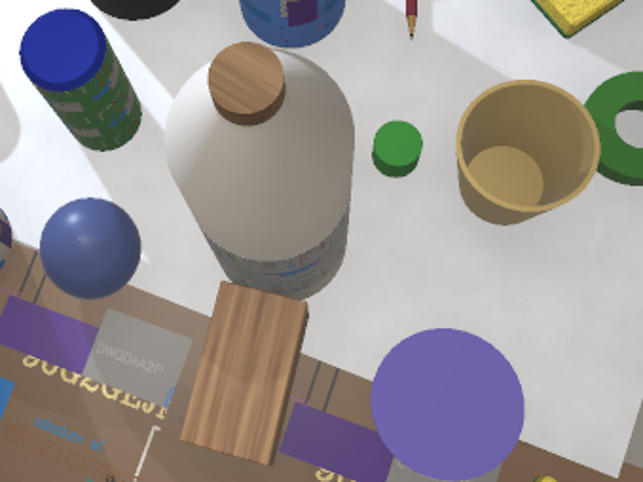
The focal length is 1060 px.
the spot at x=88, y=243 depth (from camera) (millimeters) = 651
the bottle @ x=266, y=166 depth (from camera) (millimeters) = 451
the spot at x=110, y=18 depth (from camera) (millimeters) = 752
